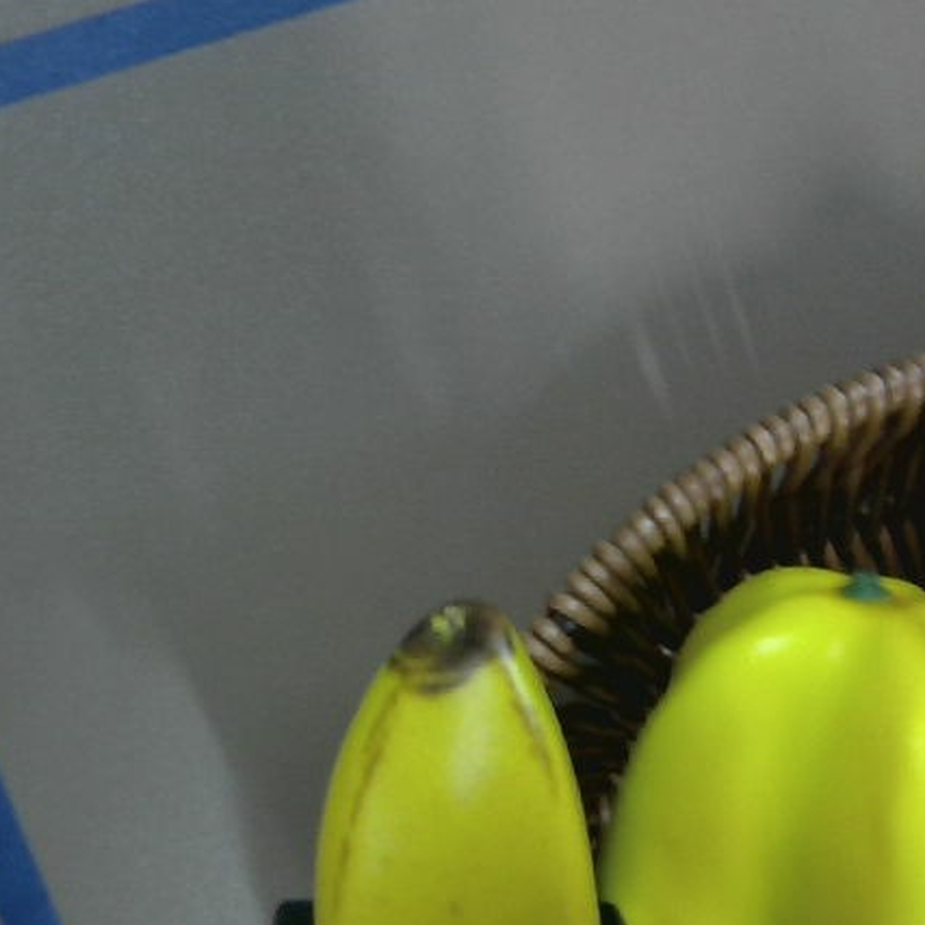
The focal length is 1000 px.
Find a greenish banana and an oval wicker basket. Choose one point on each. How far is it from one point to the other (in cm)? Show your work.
Greenish banana: pixel (453, 822), depth ≈ 12.0 cm
Oval wicker basket: pixel (876, 475), depth ≈ 16.9 cm
Gap in the image plane ≈ 8.5 cm
Depth gap = 16.9 - 12.0 = 4.9 cm
Straight-line distance = sqrt(gap in the image plane^2 + depth gap^2) = sqrt(8.5^2 + 4.9^2) = 9.8 cm
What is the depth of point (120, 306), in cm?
17.7
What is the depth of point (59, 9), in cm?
17.2
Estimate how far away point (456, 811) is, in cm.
12.0
